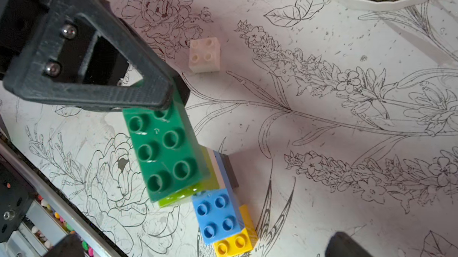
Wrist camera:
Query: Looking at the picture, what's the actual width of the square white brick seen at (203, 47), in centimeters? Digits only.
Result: 3.5
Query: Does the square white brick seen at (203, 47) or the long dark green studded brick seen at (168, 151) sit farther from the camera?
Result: square white brick
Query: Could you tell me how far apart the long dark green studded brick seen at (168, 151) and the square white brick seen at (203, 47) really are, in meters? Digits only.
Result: 0.176
